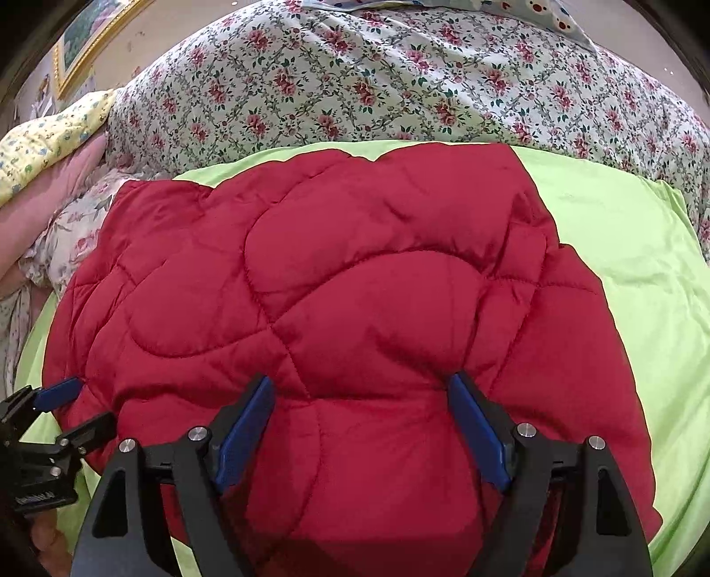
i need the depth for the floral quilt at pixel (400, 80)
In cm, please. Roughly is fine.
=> 34 cm
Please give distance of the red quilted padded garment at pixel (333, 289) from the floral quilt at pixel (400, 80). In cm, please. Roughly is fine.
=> 44 cm
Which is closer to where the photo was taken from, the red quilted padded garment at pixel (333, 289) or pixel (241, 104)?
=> the red quilted padded garment at pixel (333, 289)
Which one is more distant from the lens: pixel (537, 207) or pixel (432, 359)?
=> pixel (537, 207)
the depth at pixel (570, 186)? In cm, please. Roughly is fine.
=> 30 cm
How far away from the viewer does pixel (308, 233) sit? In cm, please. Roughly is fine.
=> 13 cm
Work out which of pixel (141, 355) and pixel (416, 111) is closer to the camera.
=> pixel (141, 355)
